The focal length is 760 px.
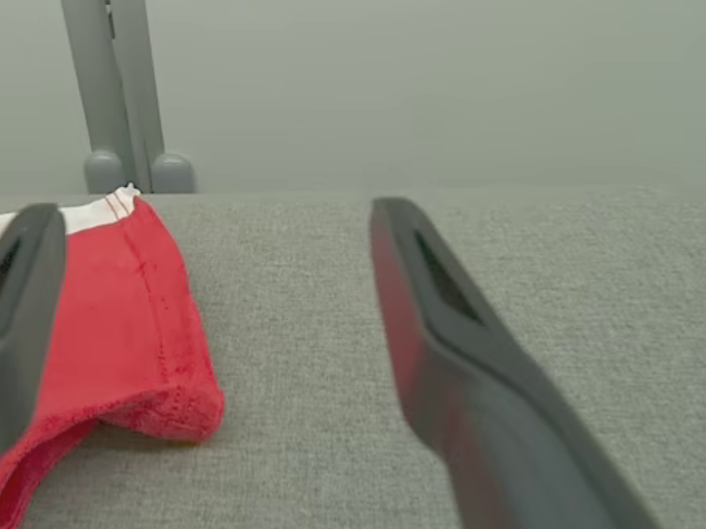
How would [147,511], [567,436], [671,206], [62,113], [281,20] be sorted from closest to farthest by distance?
[567,436] < [147,511] < [671,206] < [281,20] < [62,113]

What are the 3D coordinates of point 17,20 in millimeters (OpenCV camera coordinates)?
(-295, -216, 626)

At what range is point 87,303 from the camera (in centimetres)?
28.2

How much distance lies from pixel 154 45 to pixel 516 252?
0.408m

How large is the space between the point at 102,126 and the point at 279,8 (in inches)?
8.18

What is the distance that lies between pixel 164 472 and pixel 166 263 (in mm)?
87

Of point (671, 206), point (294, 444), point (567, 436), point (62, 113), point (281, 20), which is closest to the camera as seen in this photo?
point (567, 436)

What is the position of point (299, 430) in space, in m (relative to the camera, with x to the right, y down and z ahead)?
(-0.018, 0.055, 0.266)

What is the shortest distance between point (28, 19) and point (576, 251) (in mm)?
508

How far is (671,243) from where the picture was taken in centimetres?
37.0

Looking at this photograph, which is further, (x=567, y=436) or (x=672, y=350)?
(x=672, y=350)

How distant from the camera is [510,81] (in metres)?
0.664

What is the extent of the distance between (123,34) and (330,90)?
0.189m

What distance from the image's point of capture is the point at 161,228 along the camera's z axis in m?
0.323

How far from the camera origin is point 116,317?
10.90 inches

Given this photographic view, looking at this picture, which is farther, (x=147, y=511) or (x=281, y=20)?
(x=281, y=20)

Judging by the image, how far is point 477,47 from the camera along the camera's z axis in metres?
0.644

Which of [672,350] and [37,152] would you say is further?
[37,152]

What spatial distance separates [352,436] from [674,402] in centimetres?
10.7

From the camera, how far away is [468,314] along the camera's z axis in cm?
9.4

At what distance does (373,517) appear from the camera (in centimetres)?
24.1

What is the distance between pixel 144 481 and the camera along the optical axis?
0.245m

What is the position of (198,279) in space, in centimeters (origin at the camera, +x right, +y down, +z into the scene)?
(-6.6, 0.7, 33.5)
